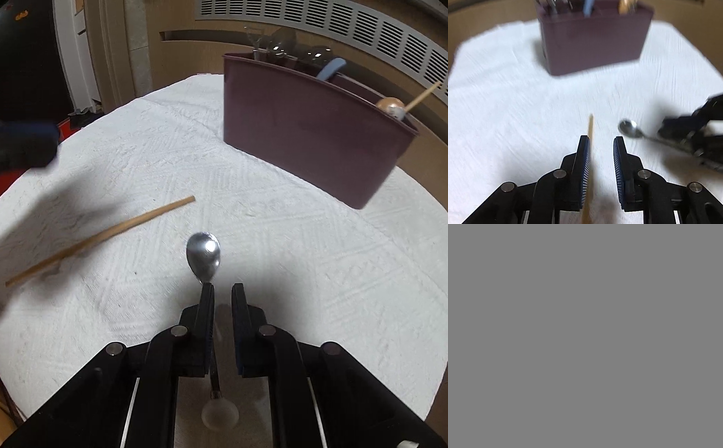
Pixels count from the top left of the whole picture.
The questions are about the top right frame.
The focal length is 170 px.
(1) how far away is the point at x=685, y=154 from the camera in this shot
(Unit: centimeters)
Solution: about 20.2 centimeters
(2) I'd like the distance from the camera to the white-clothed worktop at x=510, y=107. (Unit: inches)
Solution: about 9.3 inches
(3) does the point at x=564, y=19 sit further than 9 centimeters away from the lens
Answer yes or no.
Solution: yes
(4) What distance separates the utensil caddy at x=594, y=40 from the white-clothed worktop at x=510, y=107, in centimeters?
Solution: about 15.9 centimeters
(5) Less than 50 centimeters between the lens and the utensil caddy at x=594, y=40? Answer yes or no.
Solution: yes
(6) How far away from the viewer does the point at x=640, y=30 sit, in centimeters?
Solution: about 25.0 centimeters
